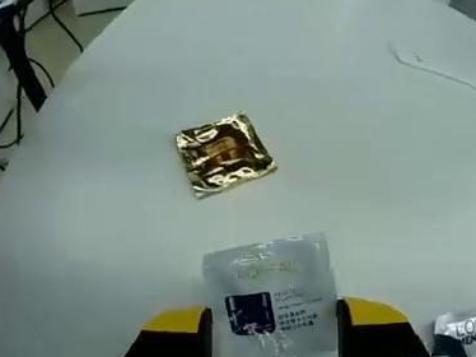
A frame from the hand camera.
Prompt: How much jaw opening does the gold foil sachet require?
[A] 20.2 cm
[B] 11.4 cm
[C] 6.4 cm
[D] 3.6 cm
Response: [C]

